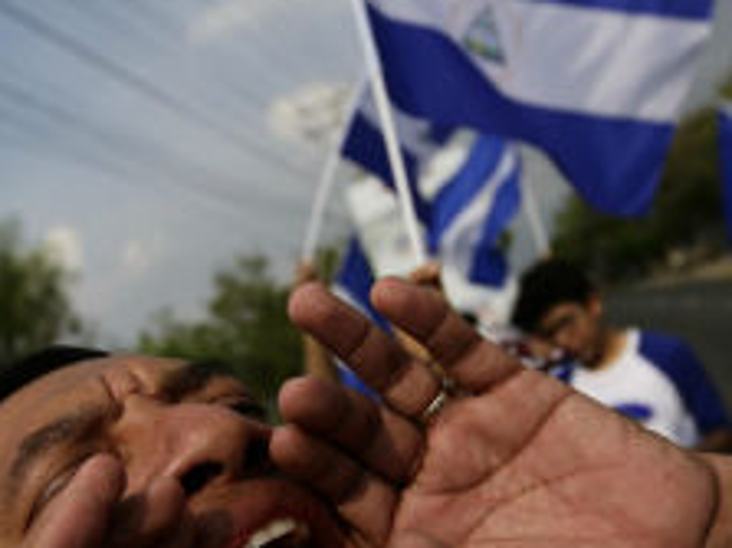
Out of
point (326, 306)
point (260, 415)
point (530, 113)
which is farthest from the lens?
point (530, 113)

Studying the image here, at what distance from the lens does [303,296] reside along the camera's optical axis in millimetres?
1325

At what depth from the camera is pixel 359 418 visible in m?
1.40

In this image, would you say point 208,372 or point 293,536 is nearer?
point 293,536

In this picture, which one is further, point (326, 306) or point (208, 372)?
point (208, 372)

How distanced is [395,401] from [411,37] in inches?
89.0

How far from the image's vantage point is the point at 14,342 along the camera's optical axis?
2336 centimetres

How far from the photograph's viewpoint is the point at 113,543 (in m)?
1.15

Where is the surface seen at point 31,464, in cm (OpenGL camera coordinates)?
(-56, -31, -136)

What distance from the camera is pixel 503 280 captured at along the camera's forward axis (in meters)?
5.77

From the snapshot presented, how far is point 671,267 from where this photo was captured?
249 ft

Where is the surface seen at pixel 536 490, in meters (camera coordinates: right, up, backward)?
(0.29, -0.38, -1.49)

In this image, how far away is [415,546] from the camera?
1.12m

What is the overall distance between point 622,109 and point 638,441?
9.46 ft

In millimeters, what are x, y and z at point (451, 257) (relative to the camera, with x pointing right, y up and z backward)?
(489, 68, -5440)

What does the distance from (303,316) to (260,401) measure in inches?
17.4

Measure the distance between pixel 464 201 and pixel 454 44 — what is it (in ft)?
6.38

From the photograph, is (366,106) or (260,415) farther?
(366,106)

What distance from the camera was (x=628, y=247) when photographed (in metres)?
78.6

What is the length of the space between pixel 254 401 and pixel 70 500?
2.49 ft

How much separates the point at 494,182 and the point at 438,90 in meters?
2.01

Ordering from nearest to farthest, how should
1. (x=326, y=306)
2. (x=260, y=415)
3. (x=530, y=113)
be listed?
(x=326, y=306) < (x=260, y=415) < (x=530, y=113)

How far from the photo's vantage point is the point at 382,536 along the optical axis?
55.2 inches
